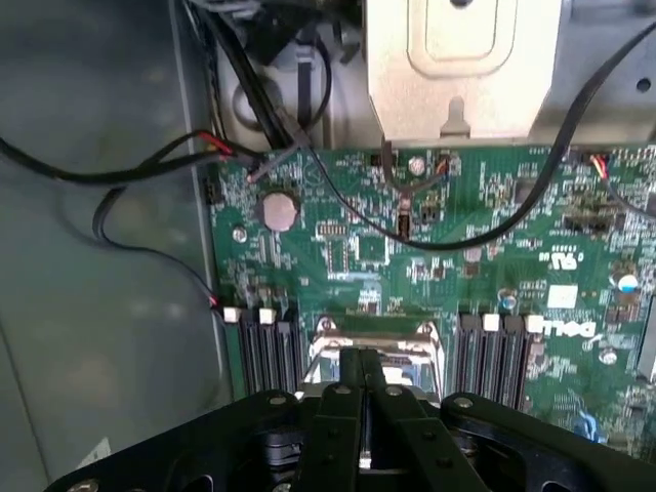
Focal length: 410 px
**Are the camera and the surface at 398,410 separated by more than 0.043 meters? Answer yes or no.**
Yes.

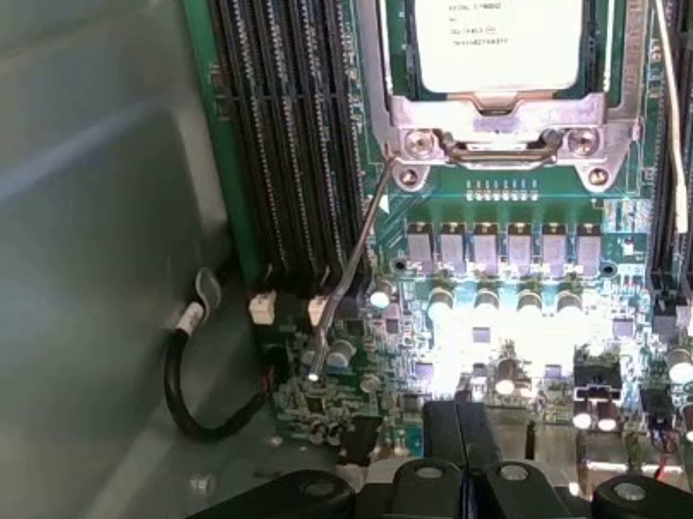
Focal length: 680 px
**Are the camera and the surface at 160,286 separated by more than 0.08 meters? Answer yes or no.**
Yes.

